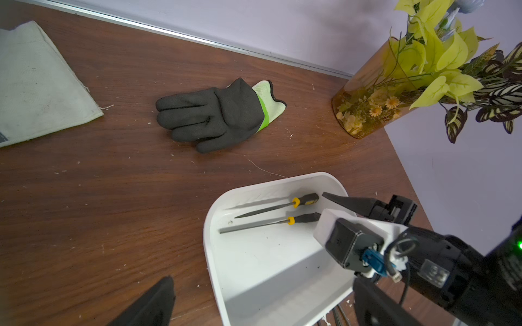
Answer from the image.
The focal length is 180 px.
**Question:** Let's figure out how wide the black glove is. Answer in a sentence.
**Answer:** I'd estimate 104 mm.

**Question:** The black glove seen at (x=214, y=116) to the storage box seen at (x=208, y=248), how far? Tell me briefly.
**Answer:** Around 195 mm.

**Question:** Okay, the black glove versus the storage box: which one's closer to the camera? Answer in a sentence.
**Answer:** The storage box sits closer.

